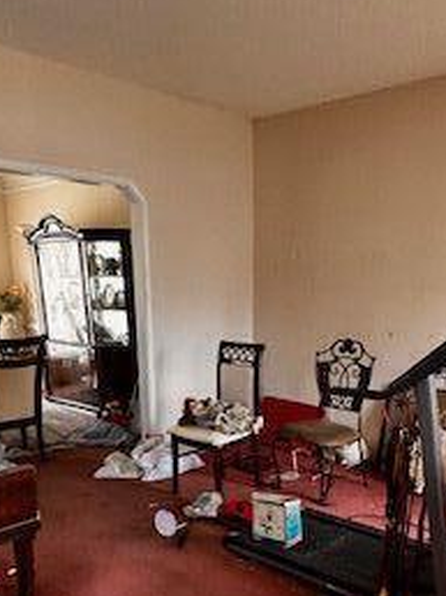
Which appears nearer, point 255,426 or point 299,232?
point 255,426

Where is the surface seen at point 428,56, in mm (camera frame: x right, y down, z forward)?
(1306, -1417, 3977)

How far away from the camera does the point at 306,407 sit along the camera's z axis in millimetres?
4345

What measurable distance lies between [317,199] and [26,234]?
13.1 ft

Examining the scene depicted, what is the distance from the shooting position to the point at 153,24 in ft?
11.8

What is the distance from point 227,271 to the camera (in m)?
5.25

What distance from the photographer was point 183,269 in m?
4.90

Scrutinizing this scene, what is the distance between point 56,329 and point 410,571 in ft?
19.5

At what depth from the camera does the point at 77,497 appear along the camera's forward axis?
3830mm

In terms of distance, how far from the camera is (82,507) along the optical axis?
3653mm

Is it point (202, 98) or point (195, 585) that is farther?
point (202, 98)

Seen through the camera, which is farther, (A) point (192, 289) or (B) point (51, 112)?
(A) point (192, 289)

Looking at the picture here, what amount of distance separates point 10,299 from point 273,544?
5.91 metres

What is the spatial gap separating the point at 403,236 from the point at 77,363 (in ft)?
14.3

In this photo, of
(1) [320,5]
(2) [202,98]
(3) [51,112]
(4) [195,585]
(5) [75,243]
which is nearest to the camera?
(4) [195,585]

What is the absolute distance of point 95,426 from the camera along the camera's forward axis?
5.79m

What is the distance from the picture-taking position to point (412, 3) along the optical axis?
10.8 ft

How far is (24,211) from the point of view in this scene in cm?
779

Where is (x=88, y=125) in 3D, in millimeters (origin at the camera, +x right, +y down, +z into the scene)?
(-888, -1068, 4367)

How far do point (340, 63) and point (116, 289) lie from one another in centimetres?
328

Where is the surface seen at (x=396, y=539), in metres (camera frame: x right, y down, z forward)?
(0.70, 0.97, 2.09)

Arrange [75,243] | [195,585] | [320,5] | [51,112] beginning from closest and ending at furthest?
[195,585], [320,5], [51,112], [75,243]

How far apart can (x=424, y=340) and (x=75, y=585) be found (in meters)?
3.02
